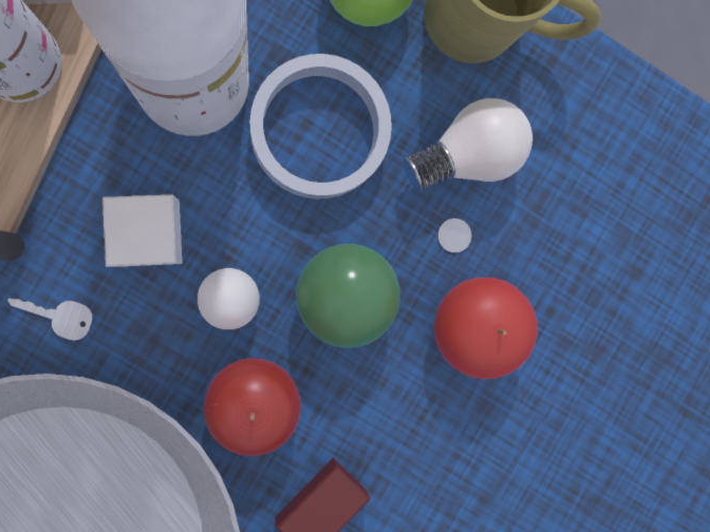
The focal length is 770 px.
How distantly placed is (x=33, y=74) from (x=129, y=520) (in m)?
0.289

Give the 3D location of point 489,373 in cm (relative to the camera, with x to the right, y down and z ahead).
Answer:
(8.5, 6.8, 49.1)

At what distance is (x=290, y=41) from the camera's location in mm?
526

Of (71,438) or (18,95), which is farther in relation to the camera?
(71,438)

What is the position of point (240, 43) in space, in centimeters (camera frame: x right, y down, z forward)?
(-5.7, -11.2, 38.7)

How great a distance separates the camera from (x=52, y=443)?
50.0 cm

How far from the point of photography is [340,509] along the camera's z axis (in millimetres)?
502

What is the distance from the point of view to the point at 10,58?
1.353 ft

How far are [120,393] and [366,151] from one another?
226 mm

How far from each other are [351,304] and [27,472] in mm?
240

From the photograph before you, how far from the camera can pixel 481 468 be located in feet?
1.773

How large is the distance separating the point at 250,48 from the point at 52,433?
0.287 metres

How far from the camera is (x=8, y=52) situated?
406mm

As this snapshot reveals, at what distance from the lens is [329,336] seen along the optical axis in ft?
1.561

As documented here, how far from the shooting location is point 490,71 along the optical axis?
0.544m
